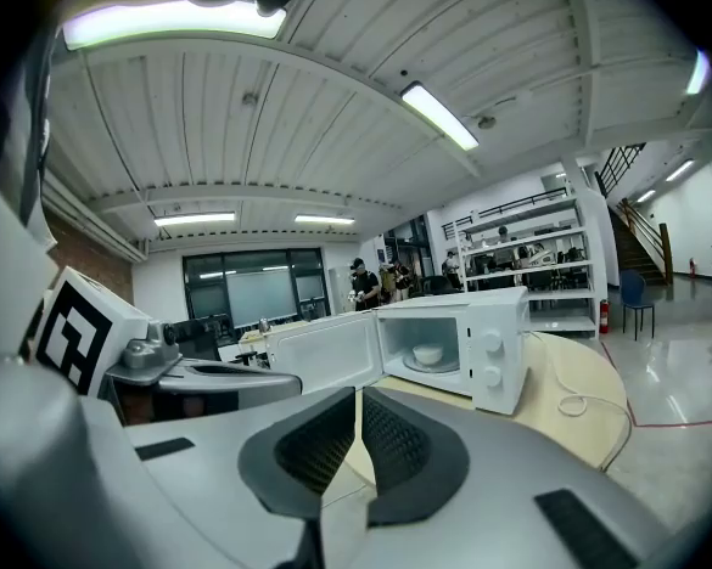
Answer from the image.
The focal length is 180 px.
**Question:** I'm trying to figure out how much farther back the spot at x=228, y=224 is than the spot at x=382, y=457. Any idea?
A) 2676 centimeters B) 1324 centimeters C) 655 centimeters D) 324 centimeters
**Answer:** D

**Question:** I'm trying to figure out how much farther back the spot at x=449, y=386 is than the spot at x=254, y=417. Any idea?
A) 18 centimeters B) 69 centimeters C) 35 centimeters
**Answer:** C

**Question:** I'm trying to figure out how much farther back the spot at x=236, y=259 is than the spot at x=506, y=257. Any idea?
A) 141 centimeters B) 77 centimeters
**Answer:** A

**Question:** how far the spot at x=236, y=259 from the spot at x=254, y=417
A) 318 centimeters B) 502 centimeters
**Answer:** B

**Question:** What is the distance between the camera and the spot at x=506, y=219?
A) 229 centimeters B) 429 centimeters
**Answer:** A

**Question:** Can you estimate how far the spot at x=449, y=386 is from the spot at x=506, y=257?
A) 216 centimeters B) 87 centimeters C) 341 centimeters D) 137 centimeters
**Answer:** C

